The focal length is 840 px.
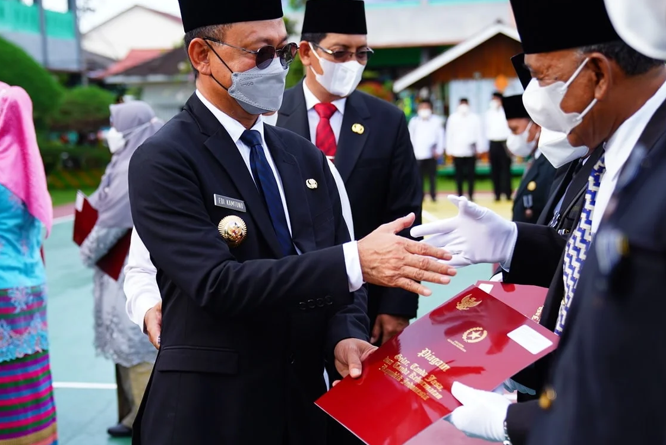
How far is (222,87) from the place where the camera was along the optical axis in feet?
7.13

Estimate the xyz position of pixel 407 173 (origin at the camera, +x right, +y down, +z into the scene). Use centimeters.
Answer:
(30, -20, 344)

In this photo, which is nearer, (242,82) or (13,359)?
(242,82)

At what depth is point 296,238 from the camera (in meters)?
2.14

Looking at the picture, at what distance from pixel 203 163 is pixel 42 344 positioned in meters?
2.27

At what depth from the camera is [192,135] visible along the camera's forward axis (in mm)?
2074

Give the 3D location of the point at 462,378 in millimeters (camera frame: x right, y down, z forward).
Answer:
(260, 315, 1702)

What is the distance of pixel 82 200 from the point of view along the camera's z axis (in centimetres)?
465

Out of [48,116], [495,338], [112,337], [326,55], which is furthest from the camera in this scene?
[48,116]

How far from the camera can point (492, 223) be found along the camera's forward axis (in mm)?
2058

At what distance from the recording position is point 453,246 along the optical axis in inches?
80.7

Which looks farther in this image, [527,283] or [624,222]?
[527,283]

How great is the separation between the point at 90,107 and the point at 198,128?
21767mm

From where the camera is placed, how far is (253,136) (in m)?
2.19

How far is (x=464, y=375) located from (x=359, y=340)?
1.55 feet

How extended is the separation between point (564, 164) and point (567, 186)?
292mm

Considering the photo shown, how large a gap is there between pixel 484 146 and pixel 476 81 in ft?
10.1

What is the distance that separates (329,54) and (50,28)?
2675cm

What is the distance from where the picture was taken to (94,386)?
561 cm

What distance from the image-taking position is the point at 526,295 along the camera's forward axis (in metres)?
2.11

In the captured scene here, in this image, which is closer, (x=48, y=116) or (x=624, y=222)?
(x=624, y=222)

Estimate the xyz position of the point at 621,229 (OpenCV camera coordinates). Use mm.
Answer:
(295, 7, 875)

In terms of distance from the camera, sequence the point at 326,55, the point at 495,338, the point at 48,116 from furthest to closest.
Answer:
the point at 48,116, the point at 326,55, the point at 495,338
